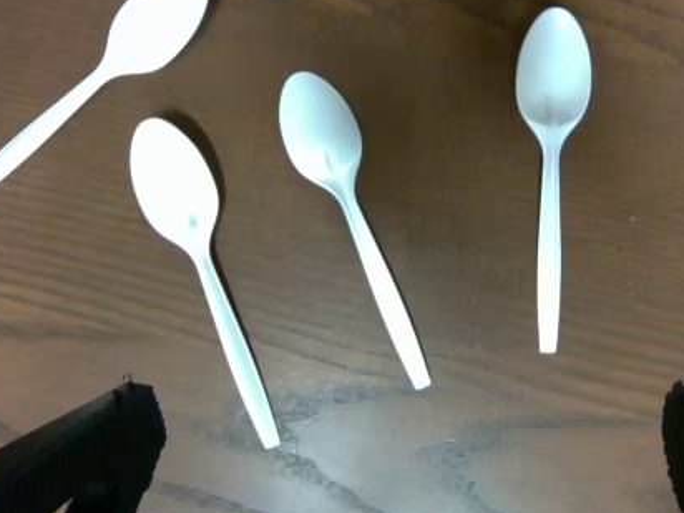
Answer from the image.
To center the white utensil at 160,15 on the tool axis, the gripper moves 12.1 centimeters left and 4.8 centimeters up.
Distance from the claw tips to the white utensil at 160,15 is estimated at 24.8 centimeters.
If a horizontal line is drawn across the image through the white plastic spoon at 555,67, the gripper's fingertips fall below it.
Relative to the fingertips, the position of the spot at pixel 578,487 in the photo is lower.
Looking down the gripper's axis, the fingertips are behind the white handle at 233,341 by 14.1 centimeters.
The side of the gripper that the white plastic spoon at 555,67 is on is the right.
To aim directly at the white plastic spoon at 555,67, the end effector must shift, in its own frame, up.
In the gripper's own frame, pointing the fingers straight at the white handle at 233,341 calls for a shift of 8.5 centimeters left and 9.6 centimeters down.
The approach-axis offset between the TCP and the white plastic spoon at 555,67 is 20.0 centimeters.
